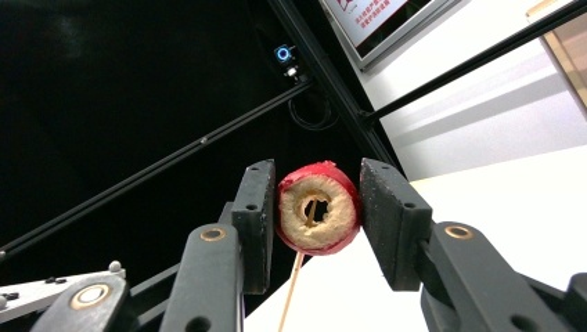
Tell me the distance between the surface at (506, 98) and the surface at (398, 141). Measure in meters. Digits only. 0.63
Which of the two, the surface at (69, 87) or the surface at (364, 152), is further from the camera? surface at (364, 152)
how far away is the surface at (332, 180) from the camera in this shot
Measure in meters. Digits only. 0.09
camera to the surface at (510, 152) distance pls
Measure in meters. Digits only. 1.40
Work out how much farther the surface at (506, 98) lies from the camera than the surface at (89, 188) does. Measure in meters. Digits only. 0.18
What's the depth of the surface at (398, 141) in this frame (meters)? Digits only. 1.86
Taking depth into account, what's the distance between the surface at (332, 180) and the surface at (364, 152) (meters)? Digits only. 1.58
